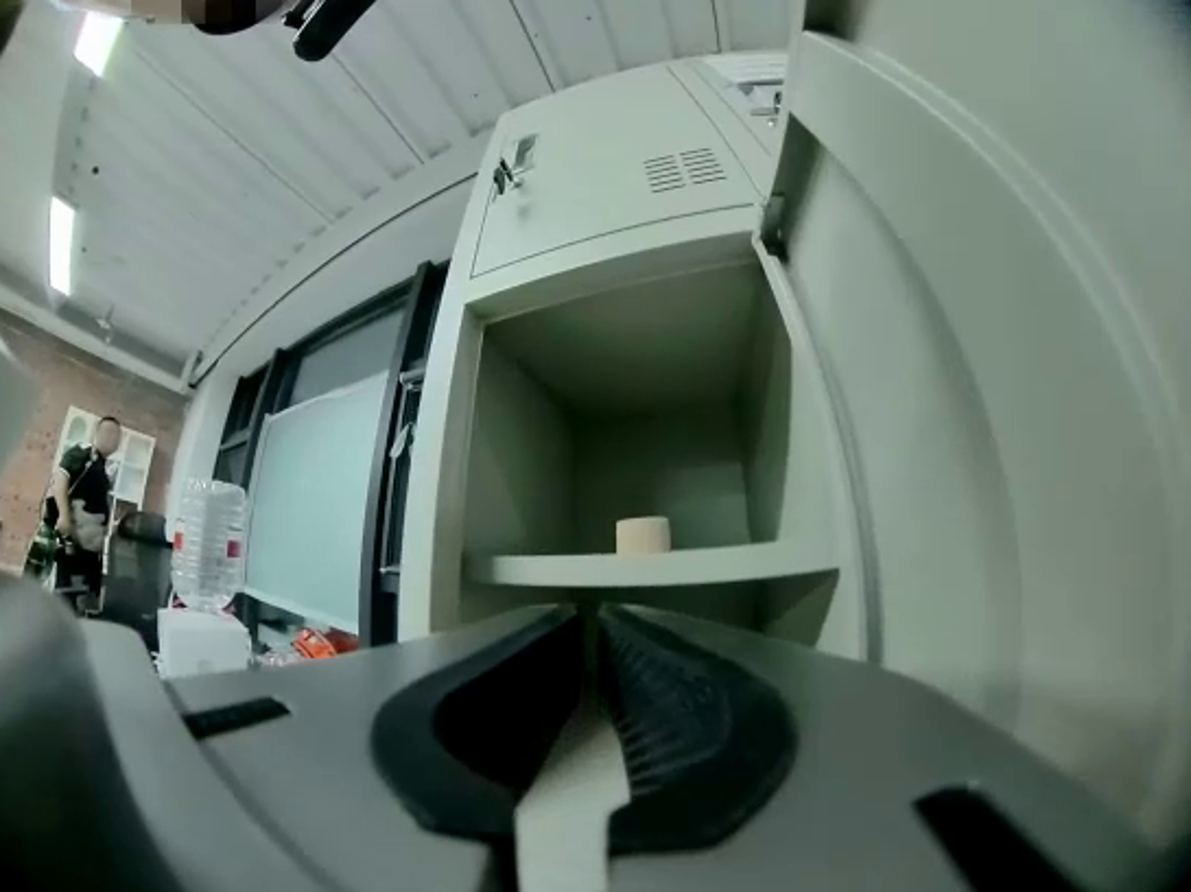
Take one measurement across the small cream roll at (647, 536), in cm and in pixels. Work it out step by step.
Actual size ≈ 4.1 cm
Edges: (615, 536), (669, 536)
Size in the image = 669 - 615 = 54 px
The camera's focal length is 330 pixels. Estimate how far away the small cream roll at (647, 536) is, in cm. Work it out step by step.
Depth = focal length · actual size / size in the image = 330 · 4.1 / 54 = 25.1 cm
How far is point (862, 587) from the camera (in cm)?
12.3
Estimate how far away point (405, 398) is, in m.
1.292
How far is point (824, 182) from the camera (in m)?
0.116
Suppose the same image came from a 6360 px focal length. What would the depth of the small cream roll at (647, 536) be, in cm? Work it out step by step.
Depth = focal length · actual size / size in the image = 6360 · 4.1 / 54 = 482.9 cm
